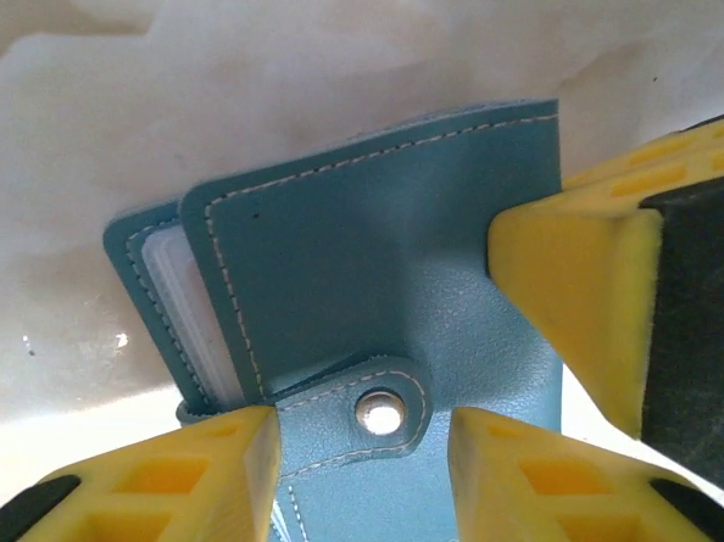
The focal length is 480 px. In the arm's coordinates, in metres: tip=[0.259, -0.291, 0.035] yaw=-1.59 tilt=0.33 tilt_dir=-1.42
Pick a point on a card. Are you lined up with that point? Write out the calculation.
Card: pixel (187, 305)
Spot straight below the gripper: (364, 428)
Error right in the image ≈ -0.030 m
Error up in the image ≈ 0.026 m
Image right, in the arm's axes = (cos(yaw), sin(yaw)) = (cos(-1.59), sin(-1.59)) = (-0.019, -1.000)
Image up, in the arm's axes = (-sin(yaw), cos(yaw)) = (1.000, -0.019)
Move = error right × image right + error up × image up = -0.030 × (-0.019, -1.000) + 0.026 × (1.000, -0.019) = (0.027, 0.030) m
New position = tip + move = (0.259, -0.291) + (0.027, 0.030) = (0.286, -0.261) m
Distance to move = √(0.027² + 0.030²) = 0.040 m
Lined up (within 0.02 m)? 0.040 ≥ 0.02, so no
